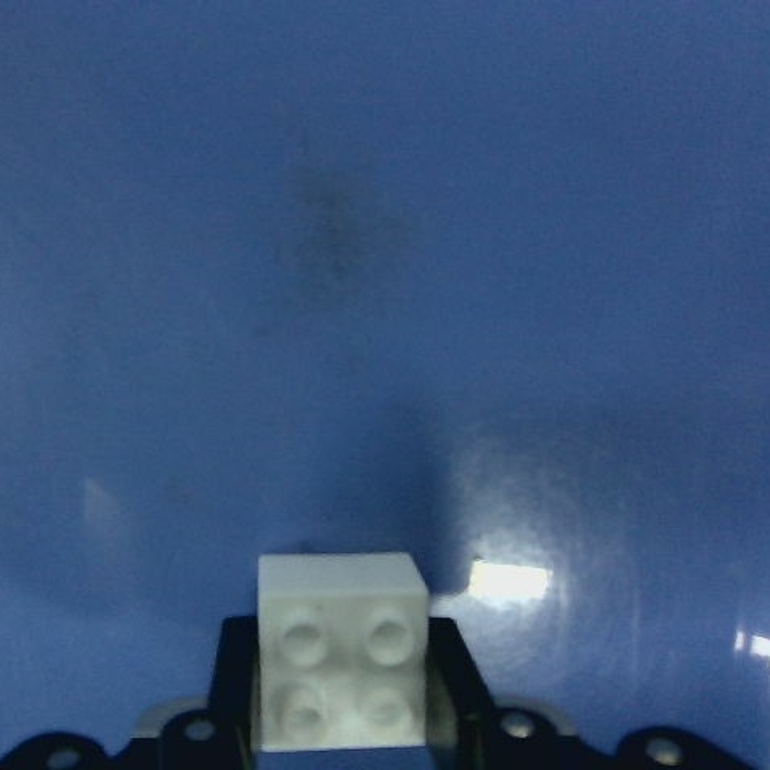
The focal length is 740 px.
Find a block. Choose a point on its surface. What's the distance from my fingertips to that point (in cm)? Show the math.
Where the fingertips would meet: pixel (345, 654), depth: about 16.0 cm
Block: pixel (342, 616), depth: about 13.6 cm
Ahead = object depth - fingertip depth = 13.6 - 16.0 = -2.4 cm
Right of the fingertips: about -0.2 cm
Down from the fingertips: about -1.6 cm
Total distance = sqrt(ahead^2 + right^2 + down^2) = sqrt((-2.4)^2 + (-0.2)^2 + (-1.6)^2) = 2.9 cm
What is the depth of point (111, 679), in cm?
15.1
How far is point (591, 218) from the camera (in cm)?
14.3
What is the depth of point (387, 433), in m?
0.15
